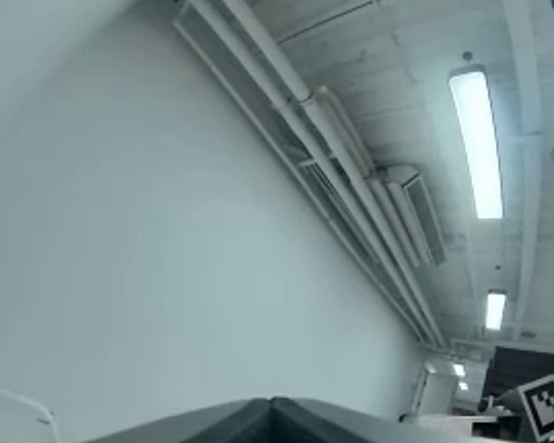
Measured from the camera, the closer of the point at x=414, y=252 and the point at x=495, y=58 is the point at x=495, y=58.
The depth at the point at x=211, y=165 is 2.22 meters.
The actual distance between the point at x=211, y=165 and the point at x=414, y=252 is close to 2.56 meters.
The depth of the point at x=363, y=373 is 3.82 meters.
The z-distance from the camera to the point at x=7, y=248 is 1.25 meters.
Judging by eye, the point at x=188, y=359 is 1.98 meters from the camera.
